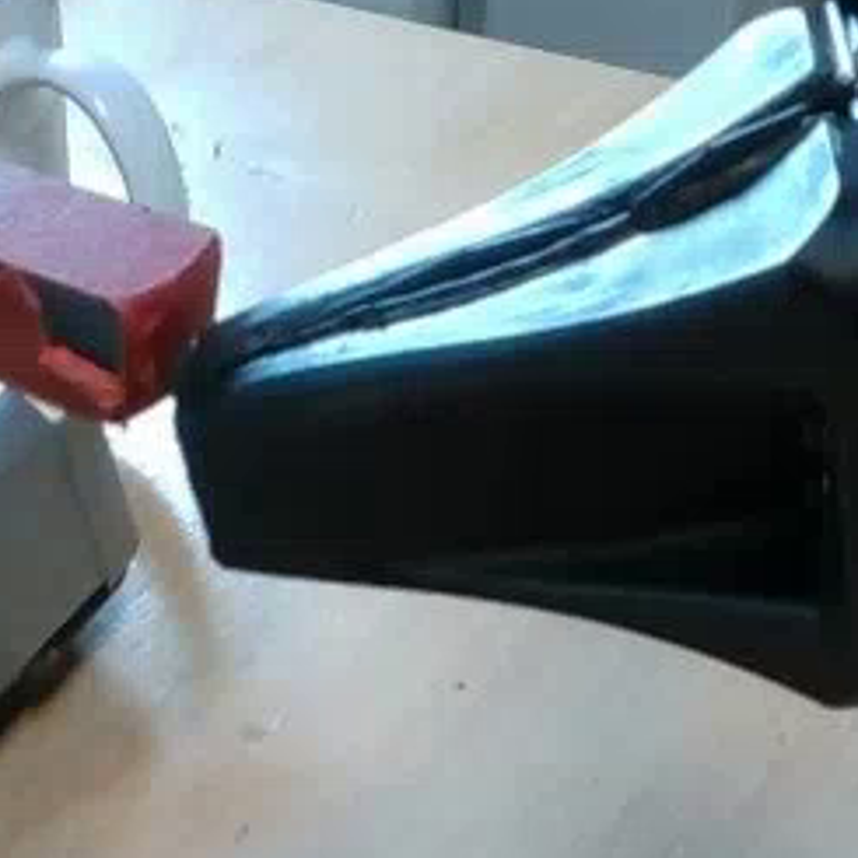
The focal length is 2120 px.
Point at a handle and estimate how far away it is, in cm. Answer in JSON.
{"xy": [103, 89], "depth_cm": 43.0}
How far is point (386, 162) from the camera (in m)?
0.588
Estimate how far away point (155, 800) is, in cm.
38.7
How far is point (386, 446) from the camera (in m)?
0.204
